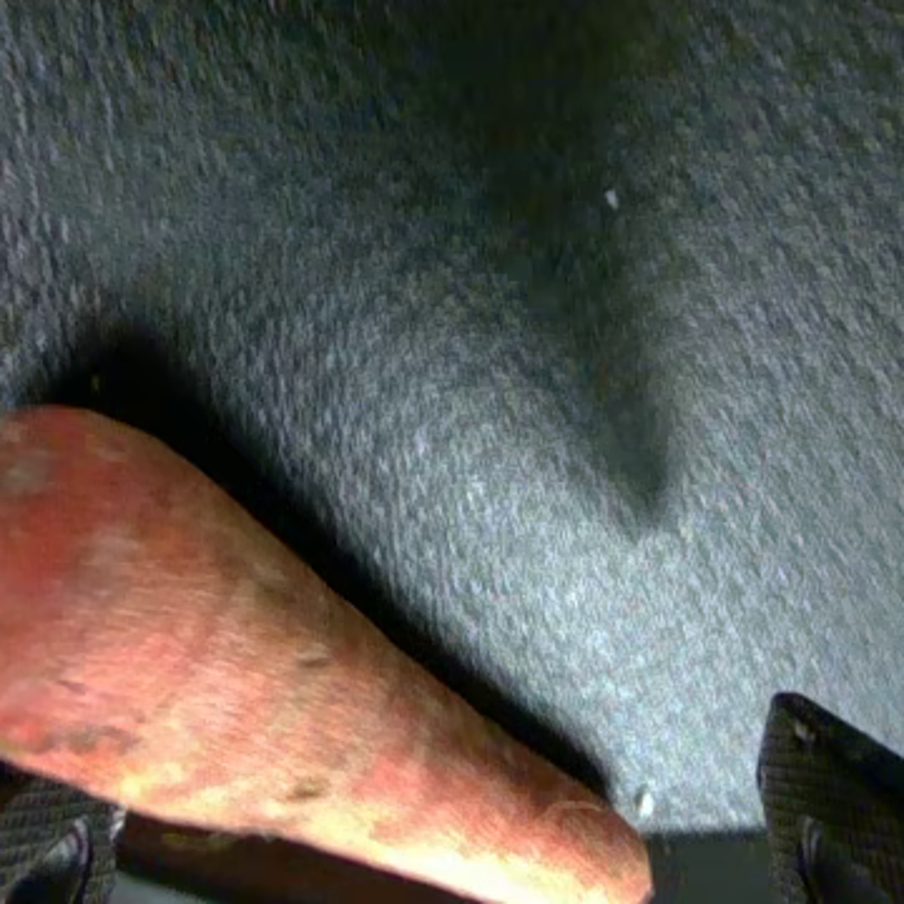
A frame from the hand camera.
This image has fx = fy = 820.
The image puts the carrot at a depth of 6.9cm.
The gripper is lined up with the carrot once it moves 2.8cm to the left and 2.8cm up.
